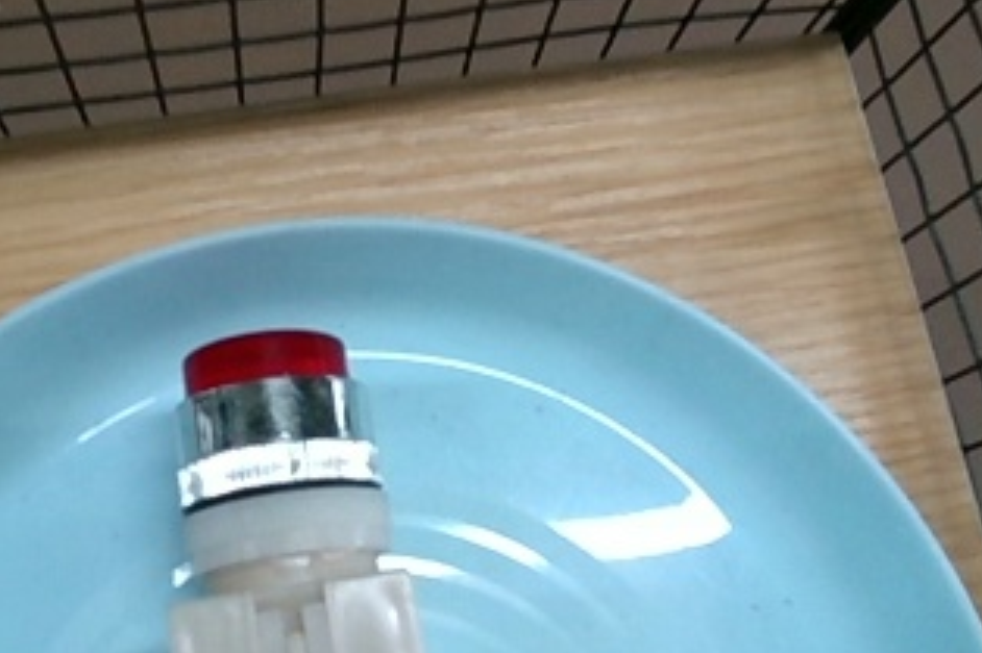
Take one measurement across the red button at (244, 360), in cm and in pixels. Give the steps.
True span ~ 2.0 cm
Endpoints: (186, 368), (341, 347)
Apparent span = sqrt((341 - 186)**2 + (368 - 347)**2) = 156 px
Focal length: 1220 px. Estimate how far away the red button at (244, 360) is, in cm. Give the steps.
Distance from the camera = focal length * true span / apparent span = 1220 * 2.0 / 156 = 15.6 cm
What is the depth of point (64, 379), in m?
0.172
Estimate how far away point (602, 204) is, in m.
0.203
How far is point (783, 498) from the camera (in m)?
0.178
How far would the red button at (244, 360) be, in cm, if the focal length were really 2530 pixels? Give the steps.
Distance from the camera = focal length * true span / apparent span = 2530 * 2.0 / 156 = 32.4 cm
